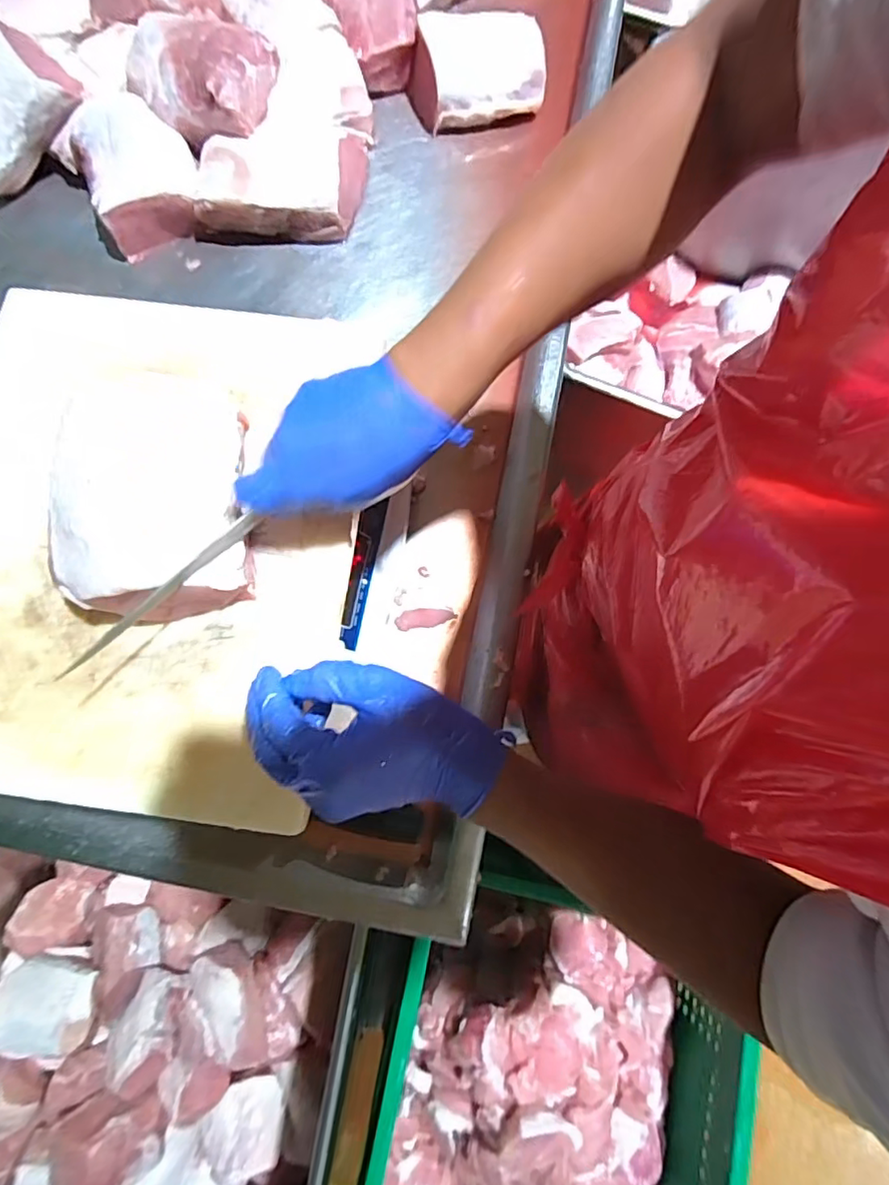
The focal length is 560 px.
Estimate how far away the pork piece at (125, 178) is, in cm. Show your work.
Endpoints: (89, 99), (181, 239)
Real span ≈ 19.5 cm
Span in pixels = √((181 − 89)² + (239 − 99)²) = 168 px
Distance from the camera = focal length × real span ÷ span in pixels = 560 × 19.5 ÷ 168 = 65.0 cm
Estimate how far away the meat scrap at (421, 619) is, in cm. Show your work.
Endpoints: (394, 622), (454, 614)
Real span ≈ 6.2 cm
Span in pixels = √((454 − 394)² + (622 − 614)²) = 61 px
Distance from the camera = focal length × real span ÷ span in pixels = 560 × 6.2 ÷ 61 = 56.9 cm
